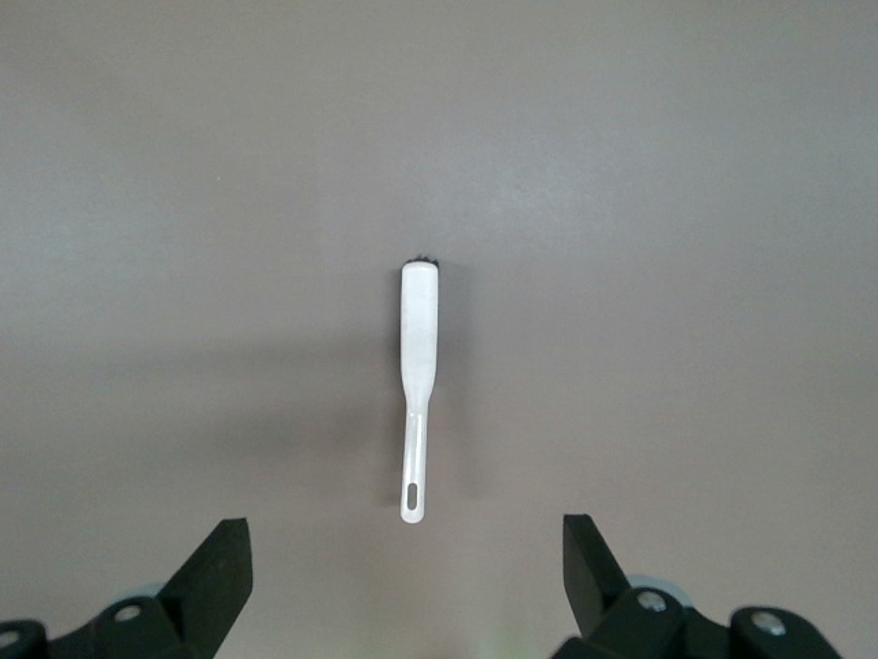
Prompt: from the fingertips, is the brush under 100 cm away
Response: Yes.

